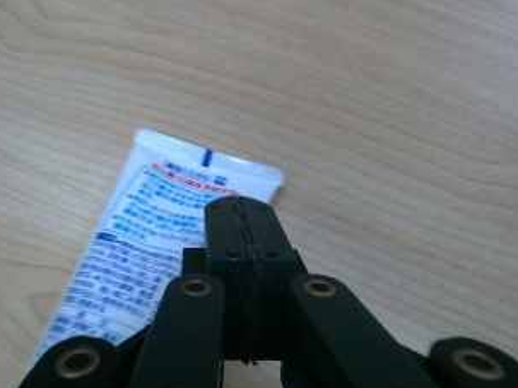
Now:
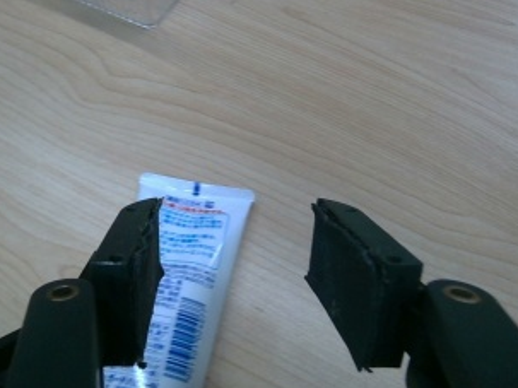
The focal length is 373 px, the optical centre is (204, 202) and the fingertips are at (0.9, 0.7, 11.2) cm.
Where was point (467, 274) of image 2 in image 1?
[513, 237]
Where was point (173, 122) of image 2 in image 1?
[123, 69]
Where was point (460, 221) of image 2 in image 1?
[497, 171]
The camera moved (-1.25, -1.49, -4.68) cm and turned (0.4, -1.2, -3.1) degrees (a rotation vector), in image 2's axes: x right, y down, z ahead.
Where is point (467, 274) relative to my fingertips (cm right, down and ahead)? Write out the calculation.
Same point in image 1: (513, 237)
Lens distortion: small
Without the rotation = (513, 237) rotated by (-0.4, 1.2, 3.1) degrees = (524, 257)
Parallax in x = 524 - 467 = 57 px
Pixels from centre = 524 - 204 = 320 px
Depth = (focal length * move right - pixels from centre * move ahead) / parallax = (373 * (-1.25) - 320 * (-4.68)) / 57 = (-466.25 - (-1497.6)) / 57 = 1031.35 / 57 = 18.1 cm
Right of the camera = (x - centre x) * depth / focal length = (467 - 204) * 18.1 / 373 = 12.8 cm
Down from the camera = (y - centre y) * depth / focal length = (274 - 202) * 18.1 / 373 = 3.5 cm
From the fingertips = (right, down, depth) - fingertips = (12.8, 3.5, 18.1) - (0.9, 0.7, 11.2) = (11.9, 2.8, 6.9) cm
Between the fingers? no
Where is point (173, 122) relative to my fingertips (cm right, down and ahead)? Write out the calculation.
Same point in image 1: (123, 69)
Lens distortion: small
Without the rotation = (123, 69) rotated by (-0.4, 1.2, 3.1) degrees = (139, 69)
Parallax in y = 69 - 122 = -53 px
Pixels from centre = 69 - 202 = -133 px
Depth = (focal length * move down - pixels from centre * move ahead) / parallax = (373 * (-1.49) - (-133) * (-4.68)) / (-53) = (-555.77 - 622.44) / (-53) = -1178.21 / (-53) = 22.2 cm
Right of the camera = (x - centre x) * depth / focal length = (173 - 204) * 22.2 / 373 = -1.8 cm
Down from the camera = (y - centre y) * depth / focal length = (122 - 202) * 22.2 / 373 = -4.8 cm
From the fingertips = (right, down, depth) - fingertips = (-1.8, -4.8, 22.2) - (0.9, 0.7, 11.2) = (-2.7, -5.5, 11.0) cm
Between the fingers? no
